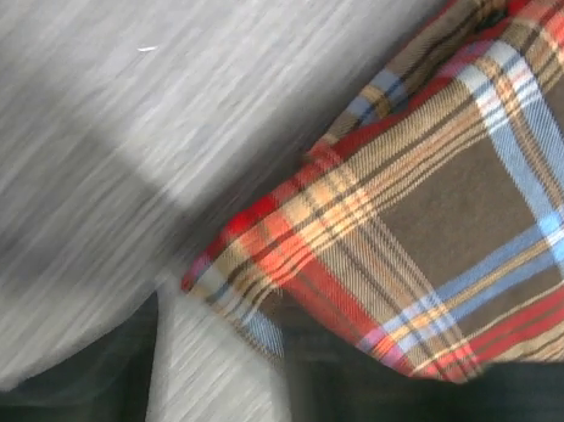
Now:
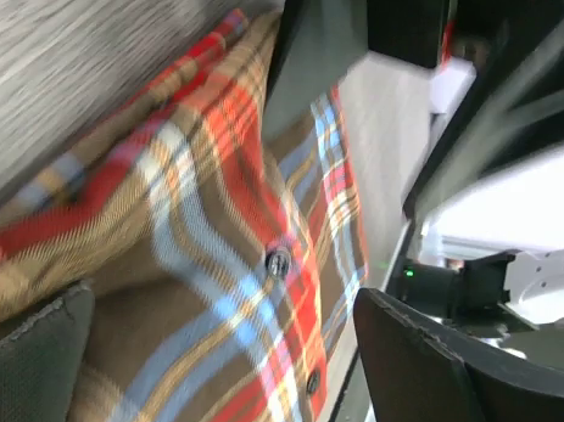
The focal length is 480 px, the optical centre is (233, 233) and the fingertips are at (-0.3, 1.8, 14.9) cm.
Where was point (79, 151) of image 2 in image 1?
[394, 65]
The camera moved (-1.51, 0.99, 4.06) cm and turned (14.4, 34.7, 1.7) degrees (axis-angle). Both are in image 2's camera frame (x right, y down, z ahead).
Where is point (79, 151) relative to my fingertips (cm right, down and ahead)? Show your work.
Match in image 1: (394, 65)
Lens distortion: small
Without the rotation = (394, 65) rotated by (-14.4, -34.7, -1.7) degrees = (89, 196)
Parallax in y = 196 - 151 = 45 px
Pixels from centre = 196 - 233 = -37 px
Depth = (focal length × move down - pixels from centre × move ahead) / parallax = (480 × 0.99 - (-37) × 4.06) / 45 = (475.2 - (-150.22)) / 45 = 625.42 / 45 = 13.9 cm
Right of the camera = (x - centre x) × depth / focal length = (79 - 233) × 13.9 / 480 = -4.5 cm
Down from the camera = (y - centre y) × depth / focal length = (151 - 233) × 13.9 / 480 = -2.4 cm
Offset = (right, down, depth) - fingertips = (-4.5, -2.4, 13.9) - (-0.3, 1.8, 14.9) = (-4.2, -4.2, -1.0) cm
Between the fingers? no
